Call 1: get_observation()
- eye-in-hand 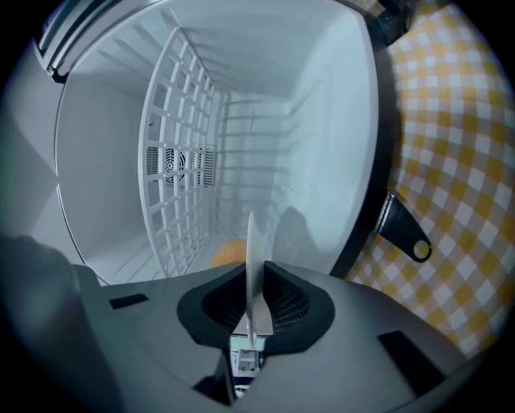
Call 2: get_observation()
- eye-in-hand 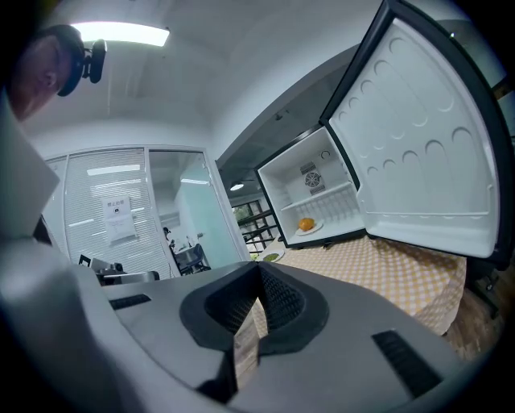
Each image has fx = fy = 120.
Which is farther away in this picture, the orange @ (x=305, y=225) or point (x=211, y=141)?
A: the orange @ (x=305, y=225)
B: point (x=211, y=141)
B
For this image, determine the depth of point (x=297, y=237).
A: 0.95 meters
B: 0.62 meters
B
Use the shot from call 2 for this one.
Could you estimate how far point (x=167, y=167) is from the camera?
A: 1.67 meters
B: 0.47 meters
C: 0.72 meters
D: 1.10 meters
A
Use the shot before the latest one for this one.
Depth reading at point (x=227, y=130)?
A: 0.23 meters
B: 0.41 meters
A
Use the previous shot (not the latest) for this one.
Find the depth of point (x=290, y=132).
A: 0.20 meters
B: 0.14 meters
A
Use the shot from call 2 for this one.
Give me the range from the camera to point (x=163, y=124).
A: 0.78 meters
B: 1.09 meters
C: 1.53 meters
C
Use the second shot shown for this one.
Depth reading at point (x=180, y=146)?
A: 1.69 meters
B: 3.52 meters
A
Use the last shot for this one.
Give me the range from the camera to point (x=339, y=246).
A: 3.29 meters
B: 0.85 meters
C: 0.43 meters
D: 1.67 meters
C
